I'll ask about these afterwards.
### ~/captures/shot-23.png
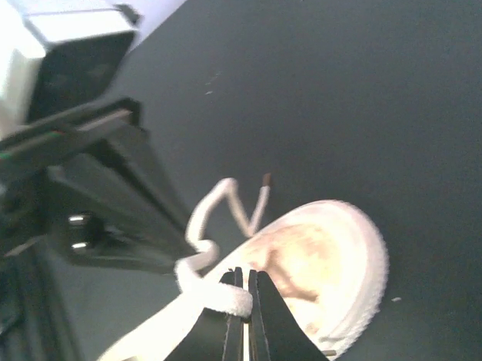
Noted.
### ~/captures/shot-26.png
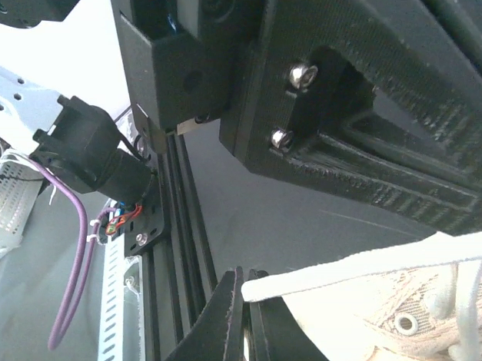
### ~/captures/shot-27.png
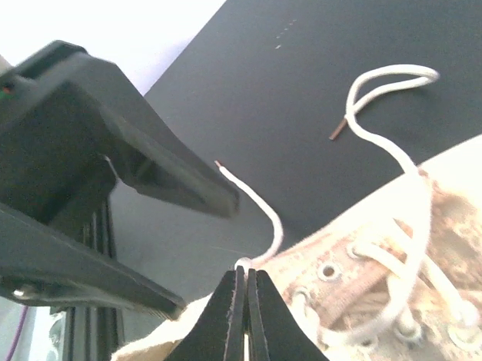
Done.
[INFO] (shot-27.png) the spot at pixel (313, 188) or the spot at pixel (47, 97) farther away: spot at pixel (313, 188)
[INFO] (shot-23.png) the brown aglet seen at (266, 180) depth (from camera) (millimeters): 311
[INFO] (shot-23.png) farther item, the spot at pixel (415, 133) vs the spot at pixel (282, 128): spot at pixel (282, 128)
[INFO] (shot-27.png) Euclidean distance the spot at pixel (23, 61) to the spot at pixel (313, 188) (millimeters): 182
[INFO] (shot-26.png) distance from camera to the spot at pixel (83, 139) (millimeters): 319
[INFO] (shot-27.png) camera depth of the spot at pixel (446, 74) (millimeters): 197
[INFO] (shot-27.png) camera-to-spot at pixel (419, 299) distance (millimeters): 108
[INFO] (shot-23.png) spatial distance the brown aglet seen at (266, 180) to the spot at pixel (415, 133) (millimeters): 145
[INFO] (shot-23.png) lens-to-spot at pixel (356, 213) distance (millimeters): 213
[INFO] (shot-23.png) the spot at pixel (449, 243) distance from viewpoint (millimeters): 220
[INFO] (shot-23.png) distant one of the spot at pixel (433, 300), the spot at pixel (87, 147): spot at pixel (433, 300)
